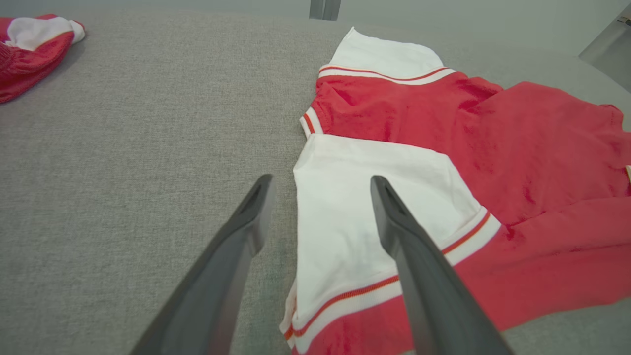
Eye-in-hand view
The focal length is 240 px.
How far off is the point at <186, 219> from whoever took this picture (millimeters)? No need to be exact. I'd estimate 153 mm.
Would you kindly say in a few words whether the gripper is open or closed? It is open
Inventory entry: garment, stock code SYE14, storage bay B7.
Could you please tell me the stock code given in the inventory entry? SYE14
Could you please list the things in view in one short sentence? A red and white garment, part of another red and white cloth item, a grey surface and two dark gripper fingers are in view.
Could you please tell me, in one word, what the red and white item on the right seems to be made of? Fabric
